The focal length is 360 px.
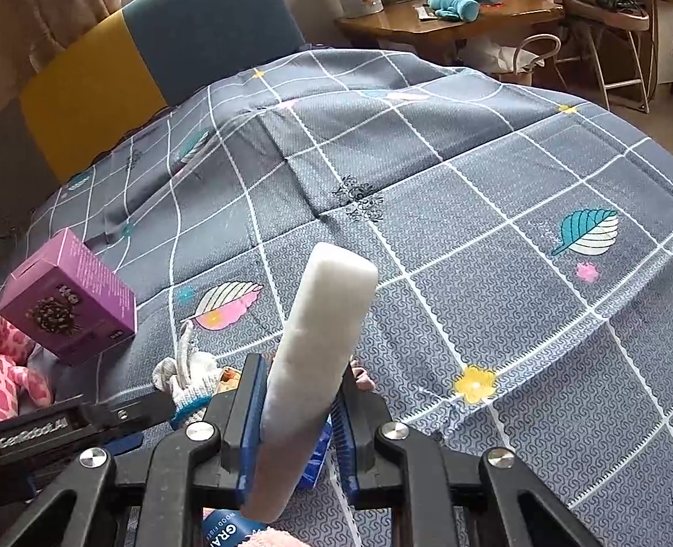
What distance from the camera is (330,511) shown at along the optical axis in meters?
0.177

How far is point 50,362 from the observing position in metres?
0.301

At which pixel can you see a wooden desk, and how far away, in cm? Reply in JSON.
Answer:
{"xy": [521, 12], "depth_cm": 60.3}

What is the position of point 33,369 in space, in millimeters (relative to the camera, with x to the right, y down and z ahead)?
(-322, 108, 267)

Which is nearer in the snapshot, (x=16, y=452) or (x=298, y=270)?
(x=16, y=452)

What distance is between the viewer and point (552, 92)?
38.6 centimetres

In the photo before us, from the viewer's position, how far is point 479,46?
2.344ft

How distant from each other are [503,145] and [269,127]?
0.287 metres

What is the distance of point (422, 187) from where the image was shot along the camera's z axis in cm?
33.0

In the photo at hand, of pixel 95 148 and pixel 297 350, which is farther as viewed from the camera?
pixel 95 148

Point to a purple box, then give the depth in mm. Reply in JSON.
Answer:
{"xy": [73, 293], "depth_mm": 251}

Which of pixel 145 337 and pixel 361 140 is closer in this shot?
pixel 145 337

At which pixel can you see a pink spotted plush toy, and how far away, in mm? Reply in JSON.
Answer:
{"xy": [10, 362], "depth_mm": 296}

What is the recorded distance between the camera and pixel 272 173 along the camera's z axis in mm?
404

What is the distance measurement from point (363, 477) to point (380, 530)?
0.138m

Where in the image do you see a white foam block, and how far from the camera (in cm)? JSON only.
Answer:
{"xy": [327, 316], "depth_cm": 9.1}

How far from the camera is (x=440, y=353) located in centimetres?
22.6

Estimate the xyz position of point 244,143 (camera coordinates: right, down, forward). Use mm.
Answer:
(-119, -173, 434)

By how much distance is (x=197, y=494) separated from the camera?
62 mm

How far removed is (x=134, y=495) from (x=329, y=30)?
1.251m

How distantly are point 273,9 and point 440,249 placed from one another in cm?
76.0
